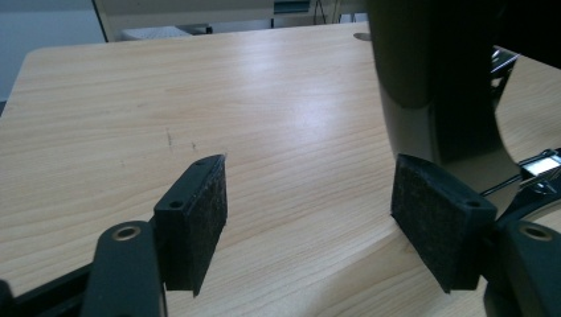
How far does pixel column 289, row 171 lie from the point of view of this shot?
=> ~10.4in
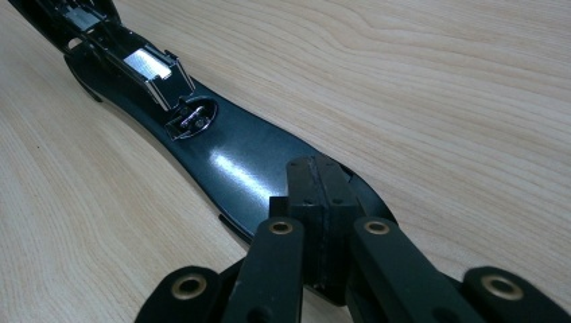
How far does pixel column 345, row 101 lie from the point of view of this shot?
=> ~6.3in
